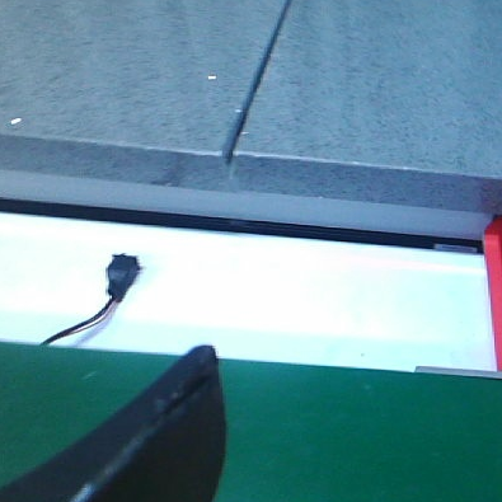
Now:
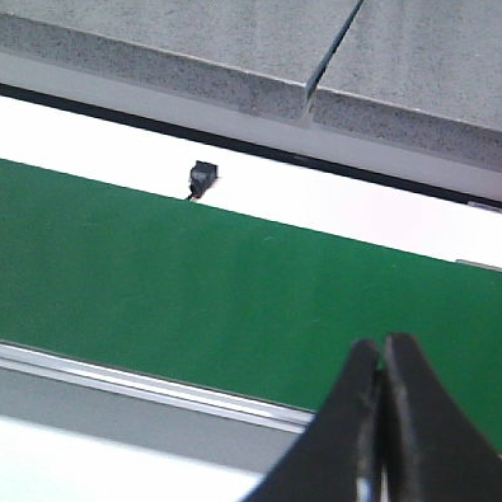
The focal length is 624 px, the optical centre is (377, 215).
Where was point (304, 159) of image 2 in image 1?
[242, 224]
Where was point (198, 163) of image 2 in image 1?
[115, 257]
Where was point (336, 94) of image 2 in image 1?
[258, 158]
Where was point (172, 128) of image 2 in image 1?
[86, 211]
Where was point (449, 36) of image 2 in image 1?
[389, 44]
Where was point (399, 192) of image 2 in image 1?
[354, 247]
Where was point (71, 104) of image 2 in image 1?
out of view
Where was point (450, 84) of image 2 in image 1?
[393, 116]
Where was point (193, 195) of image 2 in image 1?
[113, 299]
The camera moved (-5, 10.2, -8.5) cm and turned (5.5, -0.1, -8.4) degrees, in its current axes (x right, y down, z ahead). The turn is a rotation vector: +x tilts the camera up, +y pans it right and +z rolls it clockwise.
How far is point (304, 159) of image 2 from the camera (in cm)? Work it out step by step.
In image 1: (242, 224)
Lens distortion: small
With the camera's turn undone = (242, 224) rotated by (-5.5, 0.1, 8.4) degrees = (238, 264)
Disparity in y = 264 − 159 = 105 px
Pixels from centre = 264 − 215 = 49 px
Depth = (focal length × move down − pixels from centre × move ahead) / disparity = (624 × 10.2 − 49 × (-8.5)) / 105 = (6364.8 − (-416.5)) / 105 = 6781.3 / 105 = 64.6 cm
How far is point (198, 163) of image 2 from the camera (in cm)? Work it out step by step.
In image 1: (115, 257)
Lens distortion: small
With the camera's turn undone = (115, 257) rotated by (-5.5, 0.1, 8.4) degrees = (106, 278)
Disparity in y = 278 − 163 = 115 px
Pixels from centre = 278 − 215 = 63 px
Depth = (focal length × move down − pixels from centre × move ahead) / disparity = (624 × 10.2 − 63 × (-8.5)) / 115 = (6364.8 − (-535.5)) / 115 = 6900.3 / 115 = 60.0 cm
